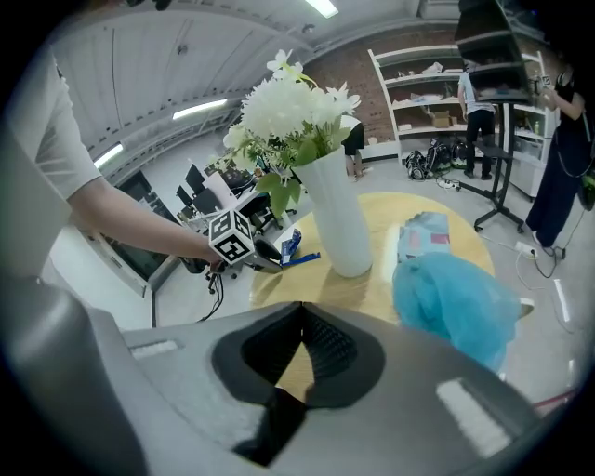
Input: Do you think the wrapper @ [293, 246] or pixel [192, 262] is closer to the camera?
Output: the wrapper @ [293, 246]
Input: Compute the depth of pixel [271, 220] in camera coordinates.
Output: 2.438 m
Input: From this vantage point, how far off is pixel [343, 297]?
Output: 0.258 m
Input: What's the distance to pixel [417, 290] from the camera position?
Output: 0.146 m
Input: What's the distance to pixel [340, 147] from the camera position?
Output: 0.160 m
